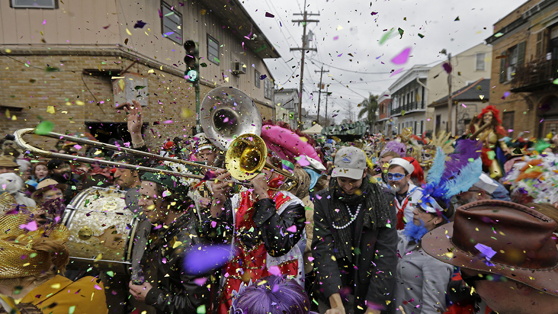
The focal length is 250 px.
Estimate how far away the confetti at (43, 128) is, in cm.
191.2
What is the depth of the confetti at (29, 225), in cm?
194.9
